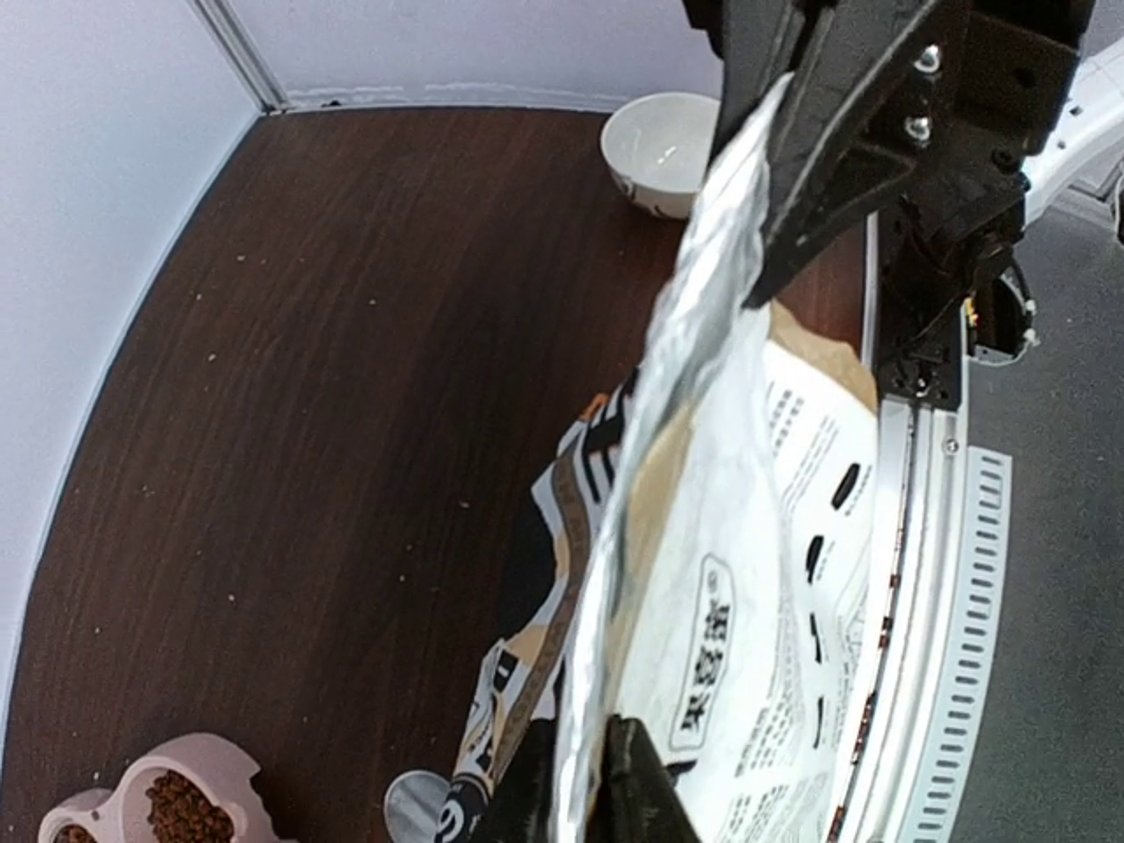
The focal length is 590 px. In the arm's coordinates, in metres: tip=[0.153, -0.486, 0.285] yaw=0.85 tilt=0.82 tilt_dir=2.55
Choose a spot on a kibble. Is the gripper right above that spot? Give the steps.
Kibble: pixel (181, 817)
Spot straight below the gripper: (584, 746)
Offset right in the image: about -0.323 m
Offset up in the image: about -0.128 m
Image right, in the arm's axes = (cos(yaw), sin(yaw)) = (cos(0.85), sin(0.85)) = (0.660, 0.751)
Image up, in the arm's axes = (-sin(yaw), cos(yaw)) = (-0.751, 0.660)
Move = offset right * image right + offset up * image up = -0.323 * (0.660, 0.751) + (-0.128) * (-0.751, 0.660) = (-0.117, -0.327) m
Target = tip + move = (0.153, -0.486) + (-0.117, -0.327) = (0.036, -0.813) m
Length of the move = sqrt((-0.117)^2 + (-0.327)^2) = 0.347 m
Lined up (within 0.02 m)? 0.347 >= 0.02, so no
